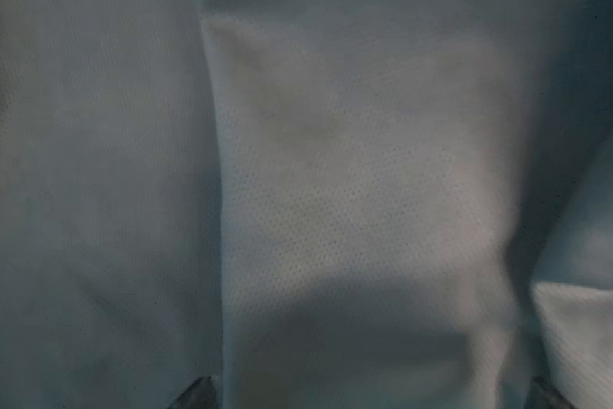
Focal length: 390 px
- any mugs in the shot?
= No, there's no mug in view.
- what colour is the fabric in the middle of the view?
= The fabric is grey.
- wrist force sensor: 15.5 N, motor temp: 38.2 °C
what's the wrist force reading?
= 15.5 N
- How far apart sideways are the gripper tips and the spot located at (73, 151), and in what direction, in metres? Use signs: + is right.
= -0.095
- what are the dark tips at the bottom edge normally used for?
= Gripping and holding objects
